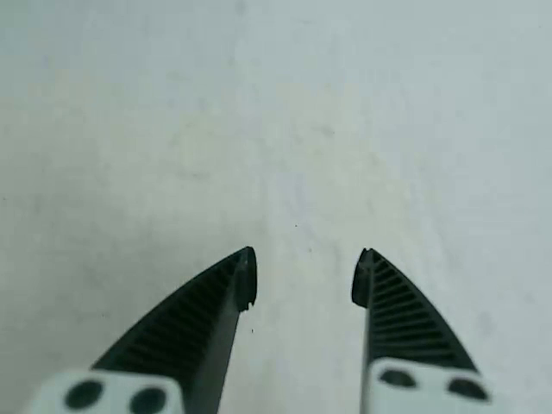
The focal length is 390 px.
> What depth does the camera see the desk @ (276,103) at?
The camera is 0.228 m from the desk @ (276,103).
> Tell me the distance from the viewpoint to the spot at (134,42).
The depth is 0.242 m.
> For this image, determine the depth of the spot at (260,29).
The camera is 0.243 m from the spot at (260,29).
> Guess how far the spot at (128,292) is from the lens.
0.196 m.
> In terms of distance to the camera, which is greater: the spot at (312,284) or the spot at (212,42)?
It would be the spot at (212,42).
> What's the depth of the spot at (394,335) in this frame?
Around 0.091 m.
> Please determine how far apart the spot at (312,284) and the spot at (212,42) are.
I'd say 0.159 m.
> What distance is the spot at (34,111) from the camera at?
It's 0.229 m away.
